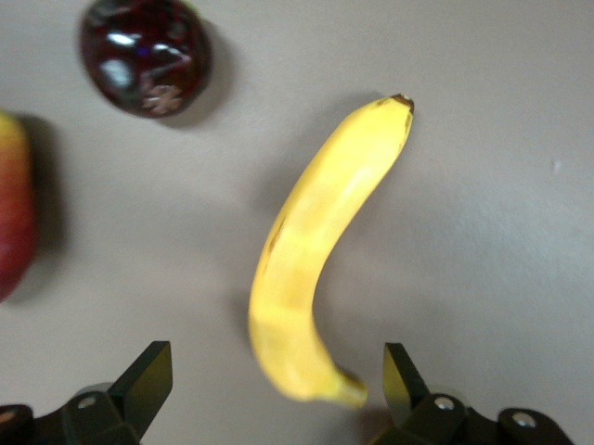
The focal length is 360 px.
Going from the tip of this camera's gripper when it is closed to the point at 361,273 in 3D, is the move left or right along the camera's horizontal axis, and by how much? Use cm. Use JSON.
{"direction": "right", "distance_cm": 5.0}

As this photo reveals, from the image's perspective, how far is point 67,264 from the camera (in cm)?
23.2

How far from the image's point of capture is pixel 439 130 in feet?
0.697

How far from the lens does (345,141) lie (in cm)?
18.3

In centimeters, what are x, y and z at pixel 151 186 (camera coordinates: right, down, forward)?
(-9.1, -2.4, 22.1)

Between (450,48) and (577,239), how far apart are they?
5.60 inches

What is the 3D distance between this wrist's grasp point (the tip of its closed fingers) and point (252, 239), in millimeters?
85

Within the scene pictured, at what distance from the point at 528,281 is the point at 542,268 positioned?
1.2 centimetres

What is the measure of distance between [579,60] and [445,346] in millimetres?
189

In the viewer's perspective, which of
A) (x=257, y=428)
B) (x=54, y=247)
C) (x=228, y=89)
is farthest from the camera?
(x=257, y=428)

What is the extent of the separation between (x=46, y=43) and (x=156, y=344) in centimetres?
18.7

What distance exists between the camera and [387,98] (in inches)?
7.42

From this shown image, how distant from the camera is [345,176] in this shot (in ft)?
0.603

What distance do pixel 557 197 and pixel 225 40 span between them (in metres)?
0.219

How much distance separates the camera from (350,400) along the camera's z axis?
0.764ft

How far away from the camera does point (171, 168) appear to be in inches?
8.61

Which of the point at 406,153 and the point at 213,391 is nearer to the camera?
the point at 406,153

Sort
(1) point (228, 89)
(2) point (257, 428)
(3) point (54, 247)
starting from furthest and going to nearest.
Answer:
(2) point (257, 428), (3) point (54, 247), (1) point (228, 89)

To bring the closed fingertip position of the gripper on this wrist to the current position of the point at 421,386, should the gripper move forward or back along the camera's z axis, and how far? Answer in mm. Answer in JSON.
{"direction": "back", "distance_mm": 47}

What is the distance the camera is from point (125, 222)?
0.740ft

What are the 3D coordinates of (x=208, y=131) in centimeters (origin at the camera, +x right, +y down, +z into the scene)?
(-5.5, -5.7, 21.4)

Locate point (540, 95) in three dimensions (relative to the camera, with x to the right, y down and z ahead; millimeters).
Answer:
(140, -76, 207)

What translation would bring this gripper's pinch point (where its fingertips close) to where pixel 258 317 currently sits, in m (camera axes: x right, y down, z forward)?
(-0.013, -0.012, 0.034)

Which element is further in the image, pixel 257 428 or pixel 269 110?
pixel 257 428

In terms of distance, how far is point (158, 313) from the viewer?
0.779ft

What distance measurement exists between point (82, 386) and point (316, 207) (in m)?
0.211

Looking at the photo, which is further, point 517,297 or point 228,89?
point 517,297
